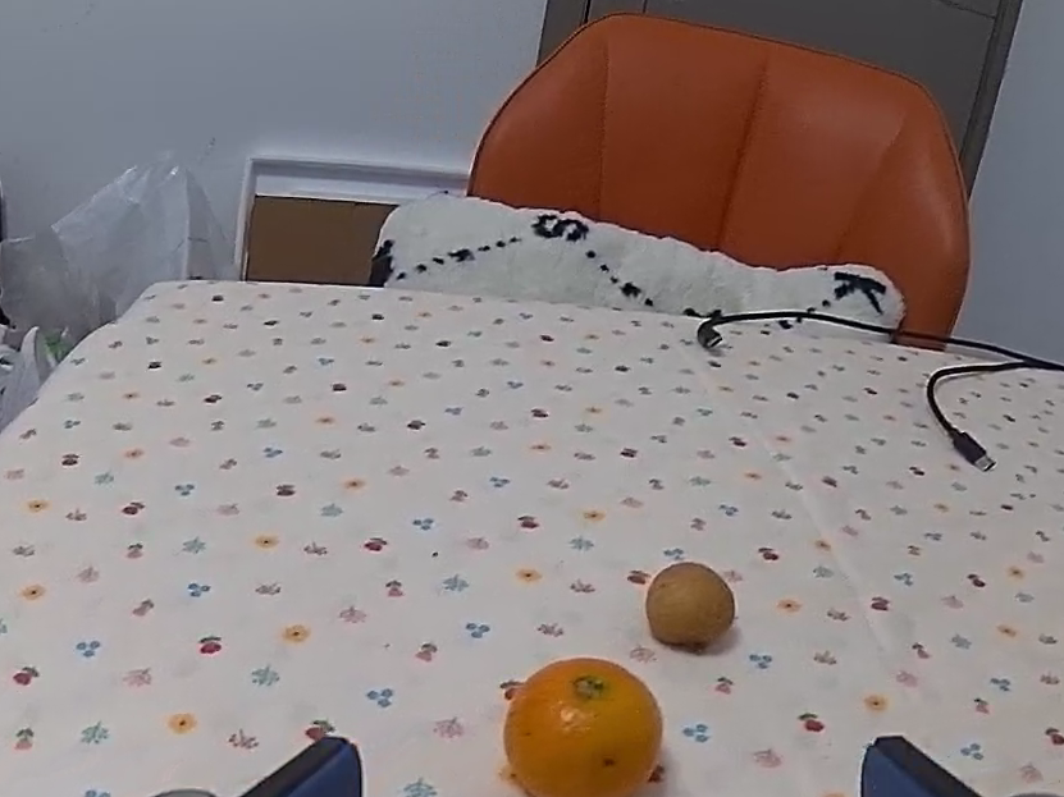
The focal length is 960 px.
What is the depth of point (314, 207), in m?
1.53
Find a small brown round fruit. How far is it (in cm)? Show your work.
Pixel: (688, 607)
Edge pixels: (644, 607), (735, 607)
Span in the image = 735 - 644 = 91 px
True span ≈ 2.8 cm
Depth = focal length × true span / span in the image = 960 × 2.8 / 91 = 29.5 cm
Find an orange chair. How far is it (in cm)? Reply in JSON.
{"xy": [730, 184], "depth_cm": 91.0}
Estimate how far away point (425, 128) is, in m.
1.58
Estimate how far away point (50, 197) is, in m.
1.49
